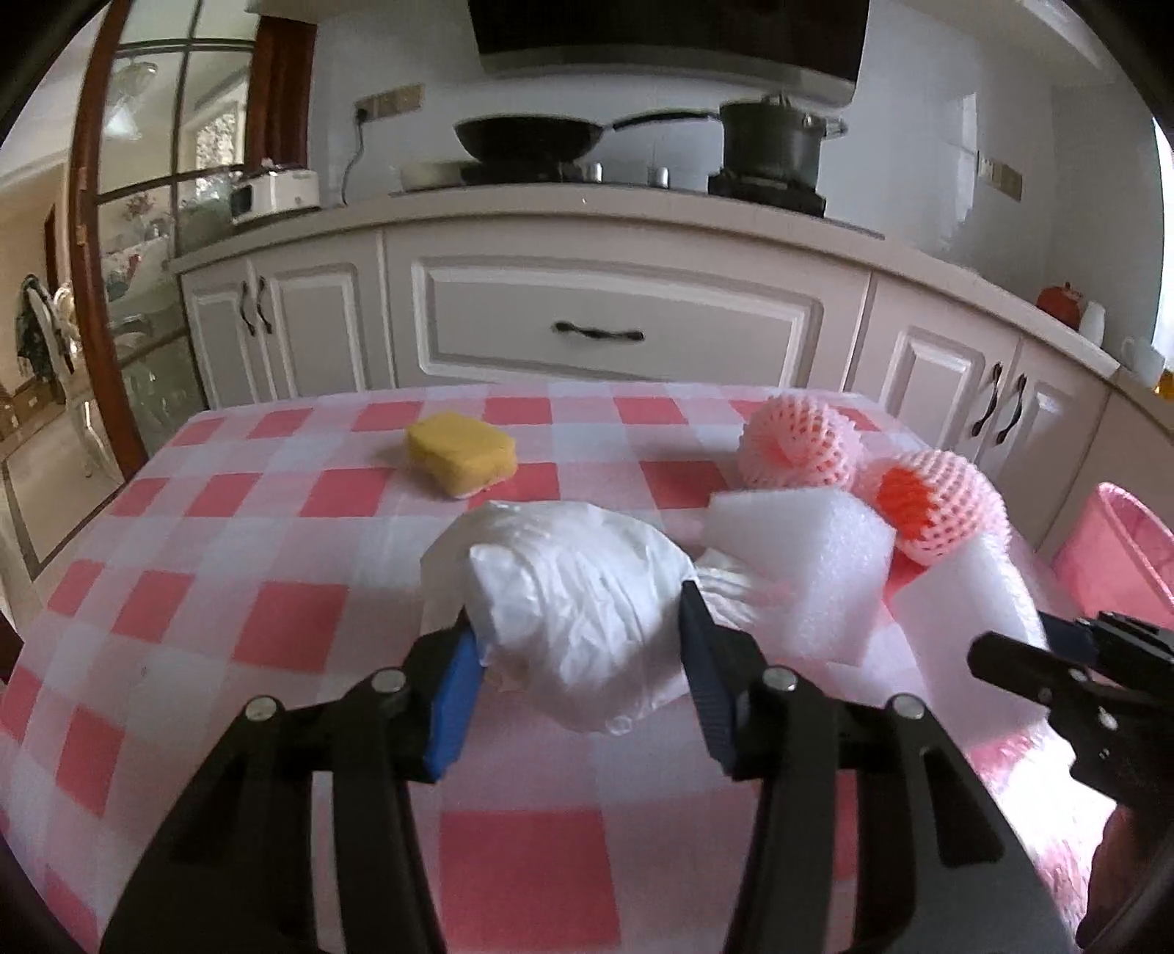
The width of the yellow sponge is 0.055 meters.
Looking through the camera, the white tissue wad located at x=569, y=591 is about 0.101 meters away.
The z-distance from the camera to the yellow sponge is 0.262 meters.
